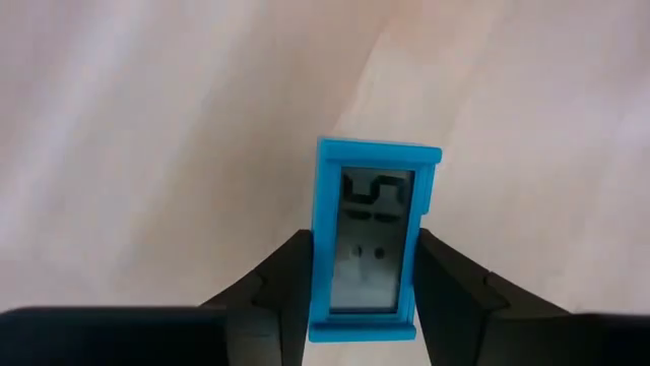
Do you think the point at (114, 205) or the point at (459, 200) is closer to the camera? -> the point at (114, 205)
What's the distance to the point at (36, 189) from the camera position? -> ~11.0 cm
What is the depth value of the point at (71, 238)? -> ~11.3 cm
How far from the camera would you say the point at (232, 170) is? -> ~12.4 cm
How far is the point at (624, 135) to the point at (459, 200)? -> ~10.0 cm
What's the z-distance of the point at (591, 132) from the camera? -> ~16.2 cm
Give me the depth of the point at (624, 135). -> ~16.7 cm
